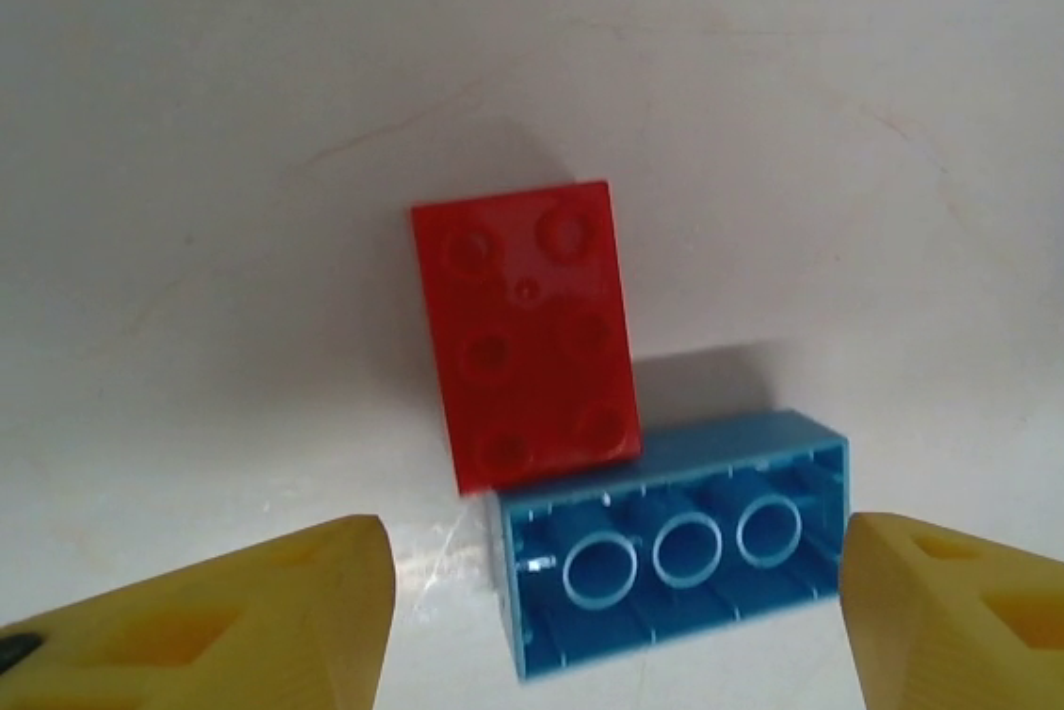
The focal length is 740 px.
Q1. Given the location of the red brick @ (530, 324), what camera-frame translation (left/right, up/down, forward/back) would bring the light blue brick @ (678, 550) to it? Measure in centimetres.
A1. left 3, up 4, back 1

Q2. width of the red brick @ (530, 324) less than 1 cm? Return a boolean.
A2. false

